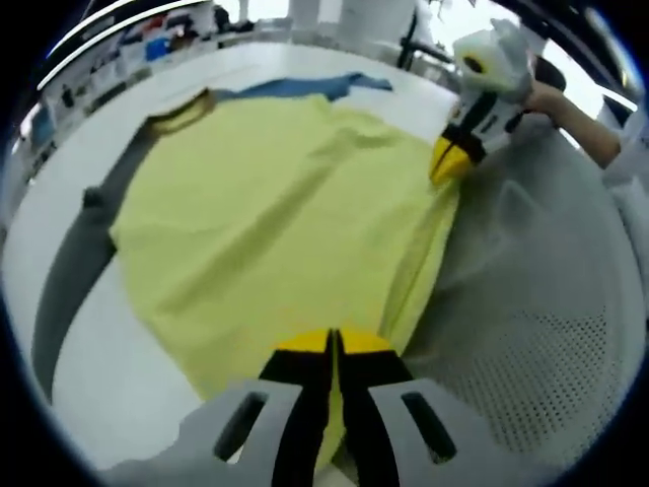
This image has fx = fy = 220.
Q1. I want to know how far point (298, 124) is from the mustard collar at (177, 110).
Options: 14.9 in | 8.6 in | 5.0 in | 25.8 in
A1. 8.6 in

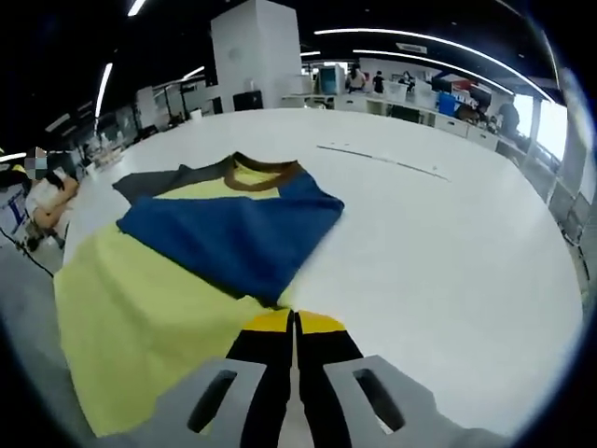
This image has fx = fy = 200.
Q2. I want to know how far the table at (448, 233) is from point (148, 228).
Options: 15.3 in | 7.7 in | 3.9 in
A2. 15.3 in

